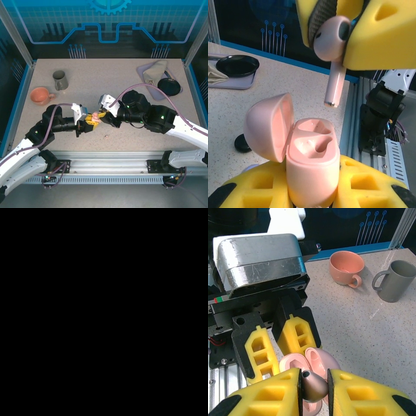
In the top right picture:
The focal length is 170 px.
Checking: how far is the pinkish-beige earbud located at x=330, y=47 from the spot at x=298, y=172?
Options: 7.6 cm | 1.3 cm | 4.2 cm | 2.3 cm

4.2 cm

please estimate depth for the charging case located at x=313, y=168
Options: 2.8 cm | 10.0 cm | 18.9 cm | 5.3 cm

5.3 cm

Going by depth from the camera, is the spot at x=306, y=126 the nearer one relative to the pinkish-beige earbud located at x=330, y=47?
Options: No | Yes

No

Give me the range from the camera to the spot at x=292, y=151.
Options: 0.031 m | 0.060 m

0.060 m

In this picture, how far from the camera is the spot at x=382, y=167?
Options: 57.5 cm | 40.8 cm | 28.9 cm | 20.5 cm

40.8 cm

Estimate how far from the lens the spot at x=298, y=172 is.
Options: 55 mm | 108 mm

55 mm

